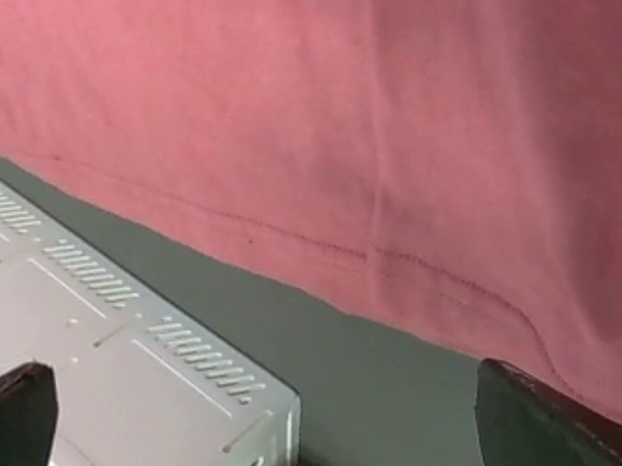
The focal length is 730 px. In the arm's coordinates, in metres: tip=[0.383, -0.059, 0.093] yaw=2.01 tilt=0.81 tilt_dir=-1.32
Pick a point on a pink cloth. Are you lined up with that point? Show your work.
Pink cloth: at (502, 95)
Where the gripper would land if lowered vertically: (466, 230)
Offset right in the picture ≈ 0.004 m
Offset up in the picture ≈ 0.041 m
Picture right, in the arm's axes = (cos(yaw), sin(yaw)) = (cos(2.01), sin(2.01)) = (-0.425, 0.905)
Picture up, in the arm's axes = (-sin(yaw), cos(yaw)) = (-0.905, -0.425)
Move = offset right × picture right + offset up × picture up = 0.004 × (-0.425, 0.905) + 0.041 × (-0.905, -0.425) = (-0.039, -0.014) m
Goal = tip + move = (0.383, -0.059) + (-0.039, -0.014) = (0.344, -0.073) m
Distance to move = √((-0.039)² + (-0.014)²) = 0.041 m
Lined up (within 0.02 m)? 0.041 ≥ 0.02, so no
